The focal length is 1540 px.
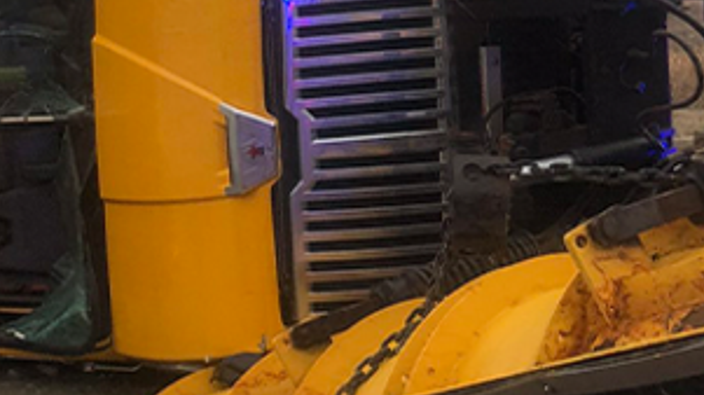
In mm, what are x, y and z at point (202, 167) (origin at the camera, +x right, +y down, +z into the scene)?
(-454, -93, 4705)

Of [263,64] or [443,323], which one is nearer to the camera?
[443,323]

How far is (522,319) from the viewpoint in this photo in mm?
3396

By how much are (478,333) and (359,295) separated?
1.35m

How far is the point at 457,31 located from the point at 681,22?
82 centimetres

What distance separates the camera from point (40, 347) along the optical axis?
17.4 ft

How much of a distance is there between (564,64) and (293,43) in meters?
0.91

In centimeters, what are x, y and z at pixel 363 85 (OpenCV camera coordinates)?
(4, -34, 468)

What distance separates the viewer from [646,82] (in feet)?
16.0

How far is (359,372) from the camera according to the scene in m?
3.67

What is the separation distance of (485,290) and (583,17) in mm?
1486

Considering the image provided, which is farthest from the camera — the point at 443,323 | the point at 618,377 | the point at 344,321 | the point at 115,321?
the point at 115,321

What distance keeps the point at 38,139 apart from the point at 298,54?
1196 millimetres

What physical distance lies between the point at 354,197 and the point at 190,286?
1.90 ft

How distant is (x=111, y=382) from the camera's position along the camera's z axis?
5.78 meters

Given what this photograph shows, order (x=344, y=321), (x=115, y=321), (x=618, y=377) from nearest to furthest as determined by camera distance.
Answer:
1. (x=618, y=377)
2. (x=344, y=321)
3. (x=115, y=321)

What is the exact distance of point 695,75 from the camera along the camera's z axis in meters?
4.93

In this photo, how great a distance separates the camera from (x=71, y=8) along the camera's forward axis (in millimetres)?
5087

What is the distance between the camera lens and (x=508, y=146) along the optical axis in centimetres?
455

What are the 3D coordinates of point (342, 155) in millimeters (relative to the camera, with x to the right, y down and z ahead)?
(-28, -129, 4699)

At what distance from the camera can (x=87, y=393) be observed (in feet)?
18.5

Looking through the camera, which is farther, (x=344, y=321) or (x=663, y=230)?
(x=344, y=321)

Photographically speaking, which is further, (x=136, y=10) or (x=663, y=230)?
(x=136, y=10)
